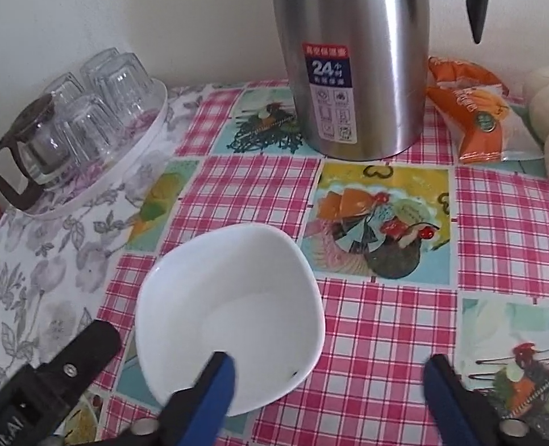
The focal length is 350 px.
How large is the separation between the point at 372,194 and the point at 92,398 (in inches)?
11.47

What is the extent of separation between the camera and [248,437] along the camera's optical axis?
0.637 ft

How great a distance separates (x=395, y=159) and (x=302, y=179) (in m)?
0.088

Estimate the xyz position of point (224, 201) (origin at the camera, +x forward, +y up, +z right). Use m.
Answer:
(0.317, 0.020, -0.046)

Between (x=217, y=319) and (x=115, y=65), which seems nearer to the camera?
(x=217, y=319)

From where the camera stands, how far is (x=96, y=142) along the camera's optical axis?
15.09 inches

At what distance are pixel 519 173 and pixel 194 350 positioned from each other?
1.028 ft

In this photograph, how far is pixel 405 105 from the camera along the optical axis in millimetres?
271

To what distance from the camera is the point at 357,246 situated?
256 millimetres

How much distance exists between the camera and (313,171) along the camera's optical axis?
1.040 feet

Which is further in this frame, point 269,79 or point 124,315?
point 269,79

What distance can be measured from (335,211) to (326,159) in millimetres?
66

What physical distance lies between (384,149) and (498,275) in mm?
149

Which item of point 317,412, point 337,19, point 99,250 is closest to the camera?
point 317,412

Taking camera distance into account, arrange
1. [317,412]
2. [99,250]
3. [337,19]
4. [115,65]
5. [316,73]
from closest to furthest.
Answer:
[317,412]
[337,19]
[316,73]
[99,250]
[115,65]

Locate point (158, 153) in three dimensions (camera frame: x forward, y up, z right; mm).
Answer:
(398, 84, -139)

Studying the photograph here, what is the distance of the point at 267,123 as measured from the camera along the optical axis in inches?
14.86

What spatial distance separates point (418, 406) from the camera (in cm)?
18.0

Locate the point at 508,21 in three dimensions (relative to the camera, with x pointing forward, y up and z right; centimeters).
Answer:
(28.5, 24.5, 25.2)

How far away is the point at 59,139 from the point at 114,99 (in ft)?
0.302

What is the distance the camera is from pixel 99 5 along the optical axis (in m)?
0.406

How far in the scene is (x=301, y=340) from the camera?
0.730ft

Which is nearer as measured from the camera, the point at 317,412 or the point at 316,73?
the point at 317,412
